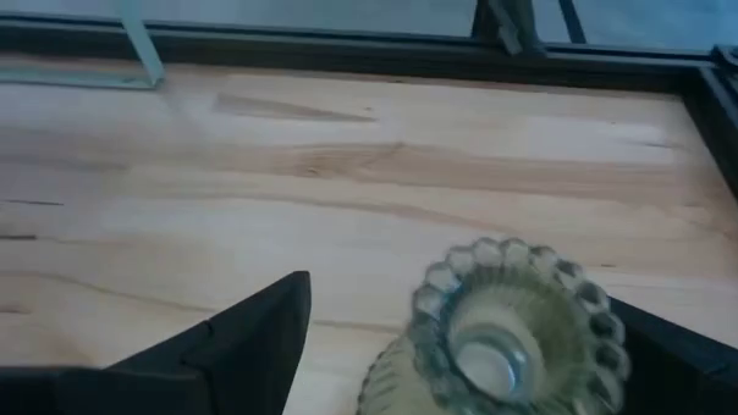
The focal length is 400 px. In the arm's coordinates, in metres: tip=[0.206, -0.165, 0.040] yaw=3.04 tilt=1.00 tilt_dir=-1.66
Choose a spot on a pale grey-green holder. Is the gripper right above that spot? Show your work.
Pale grey-green holder: at (20, 73)
Spot straight below the gripper: (420, 363)
Error right in the picture ~ -0.261 m
Error up in the picture ~ 0.190 m
Picture right, in the arm's axes = (cos(yaw), sin(yaw)) = (cos(3.04), sin(3.04)) = (-0.995, 0.101)
Picture up, in the arm's axes = (-sin(yaw), cos(yaw)) = (-0.101, -0.995)
Move = error right * picture right + error up * picture up = -0.261 * (-0.995, 0.101) + 0.190 * (-0.101, -0.995) = (0.241, -0.215) m
Goal = tip + move = (0.206, -0.165) + (0.241, -0.215) = (0.447, -0.380) m
Length of the move = sqrt(0.241**2 + (-0.215)**2) = 0.323 m
Lined up (within 0.02 m)? 0.323 >= 0.02, so no
